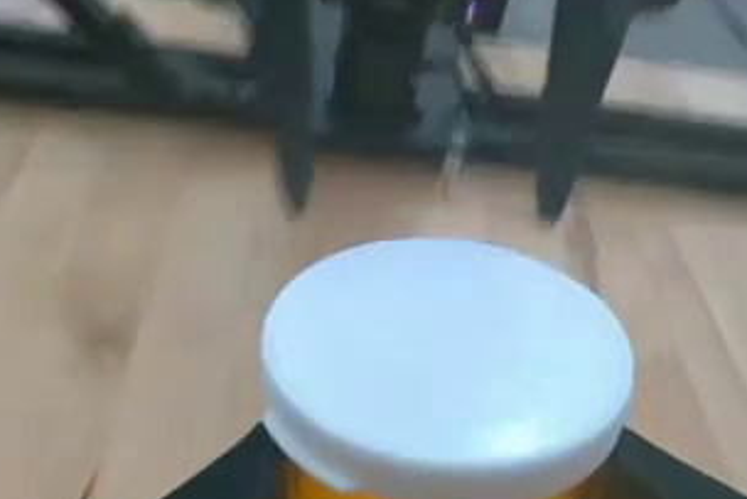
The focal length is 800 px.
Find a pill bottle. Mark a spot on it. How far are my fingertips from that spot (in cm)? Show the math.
Where the fingertips would meet: at (429, 484), depth ≈ 10.9 cm
Pill bottle: at (443, 352), depth ≈ 9.8 cm
Forward = object depth − fingertip depth = 9.8 − 10.9 = -1.1 cm
Right of the fingertips ≈ 0.1 cm
Down from the fingertips ≈ -1.8 cm
Distance = √(forward² + right² + down²) = √((-1.1)² + 0.1² + (-1.8)²) = 2.1 cm
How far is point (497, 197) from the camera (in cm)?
51.8
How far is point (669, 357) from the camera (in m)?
0.436
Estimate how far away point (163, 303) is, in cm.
40.7
